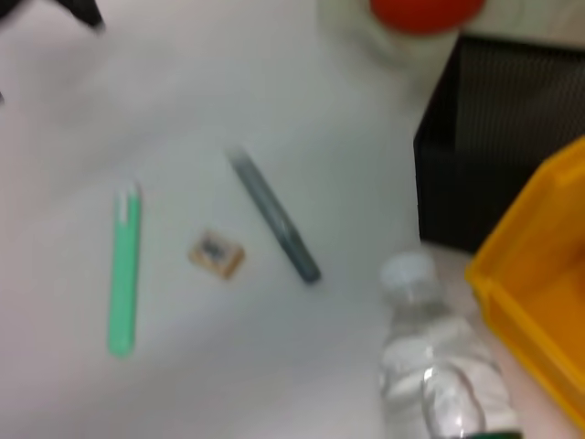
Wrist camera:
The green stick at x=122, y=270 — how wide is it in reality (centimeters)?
1.7 cm
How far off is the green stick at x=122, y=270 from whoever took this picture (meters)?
0.368 m
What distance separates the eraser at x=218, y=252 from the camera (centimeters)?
35.4 cm
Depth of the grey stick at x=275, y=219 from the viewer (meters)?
0.357 m
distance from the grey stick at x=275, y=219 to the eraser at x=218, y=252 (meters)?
0.042 m
